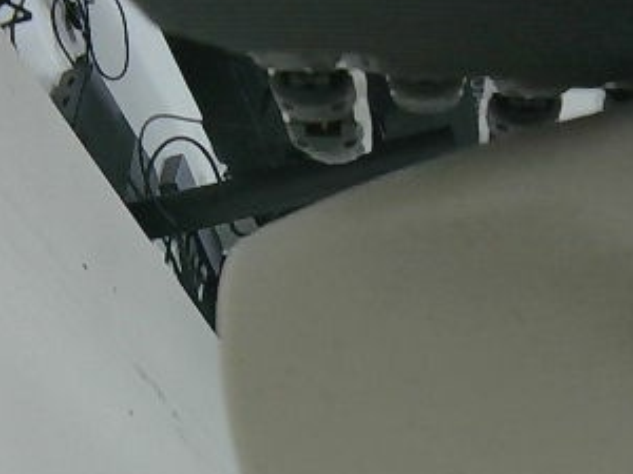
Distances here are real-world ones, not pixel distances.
how far away is pixel 420,336 from pixel 619,152
Answer in a sentence.

Taking depth into account, pixel 619,152 and pixel 420,336 are 3.1 cm apart.

What's the z-distance of pixel 619,152 from the camera? Answer in a sentence.

From where the picture was taken, pixel 619,152 is about 10.9 cm away.

Which of the two, pixel 100,344 or pixel 612,125, is further from the camera? Answer in a sentence.

Comparing how far pixel 100,344 and pixel 612,125 are from the camera, the farther is pixel 100,344.

Report the depth value at pixel 321,441. Answer in a sentence.

Pixel 321,441 has a depth from the camera of 12.2 cm.

Pixel 420,336 — depth? Answer in a sentence.

In this image, the depth of pixel 420,336 is roughly 11.5 cm.

Is pixel 281,458 less than 24 cm away from where the picture was taken?

yes

